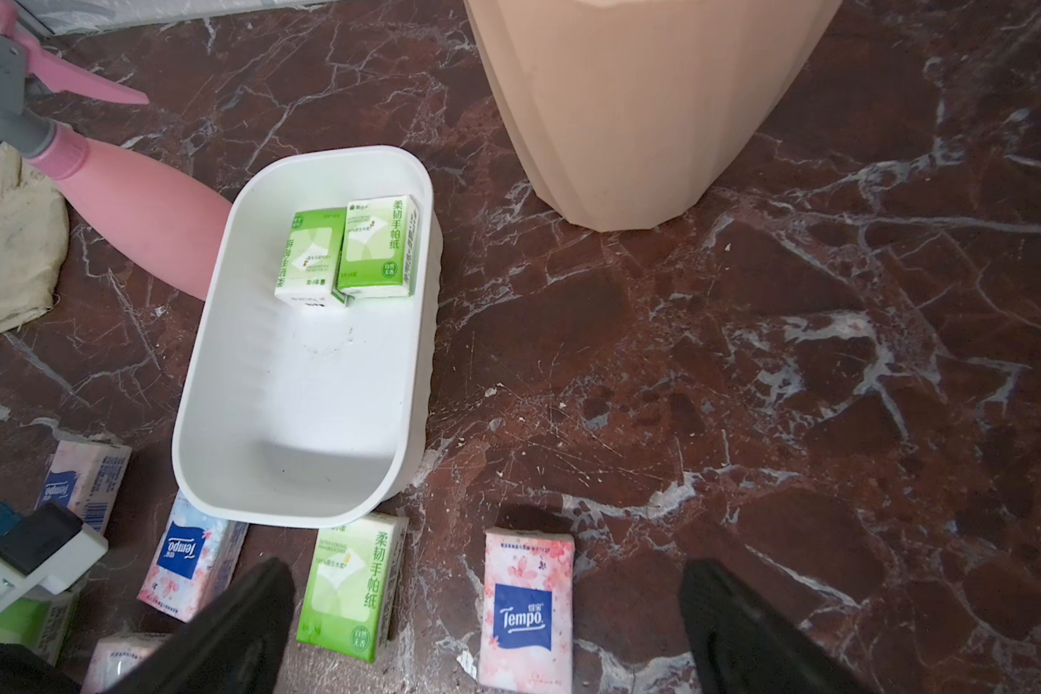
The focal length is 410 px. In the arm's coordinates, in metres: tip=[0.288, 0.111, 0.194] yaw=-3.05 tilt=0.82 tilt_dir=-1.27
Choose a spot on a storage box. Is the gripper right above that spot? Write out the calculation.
Storage box: pixel (295, 415)
Where the gripper would land: (550, 519)
Error right in the image ≈ -0.197 m
Error up in the image ≈ 0.068 m
Image right, in the arm's axes = (cos(yaw), sin(yaw)) = (cos(-3.05), sin(-3.05)) = (-0.996, -0.091)
Image up, in the arm's axes = (-sin(yaw), cos(yaw)) = (0.091, -0.996)
Move = error right × image right + error up × image up = -0.197 × (-0.996, -0.091) + 0.068 × (0.091, -0.996) = (0.202, -0.050) m
New position = tip + move = (0.288, 0.111) + (0.202, -0.050) = (0.490, 0.061) m
Distance to move = √(0.202² + (-0.050)²) = 0.208 m
Lined up (within 0.02 m)? 0.208 ≥ 0.02, so no
